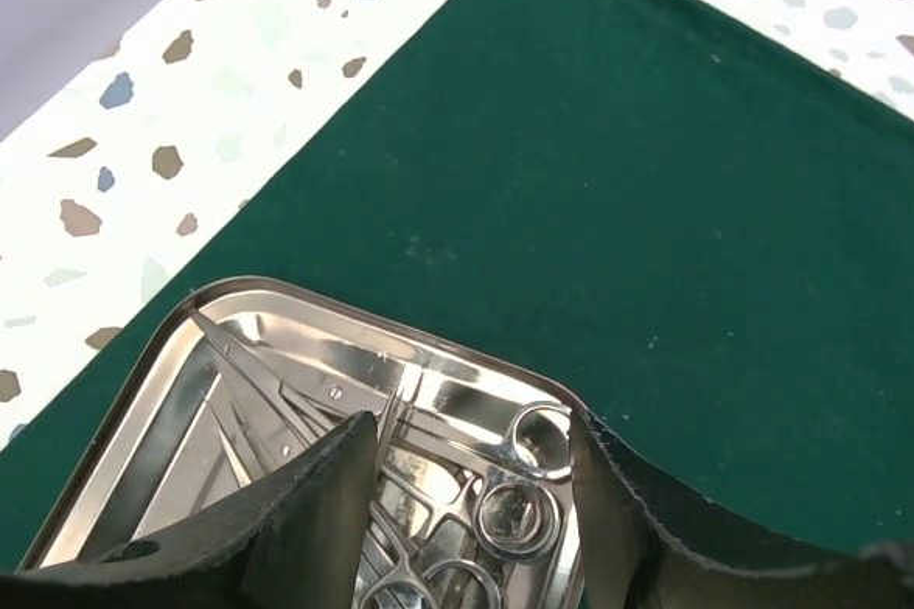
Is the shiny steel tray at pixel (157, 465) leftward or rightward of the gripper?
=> left
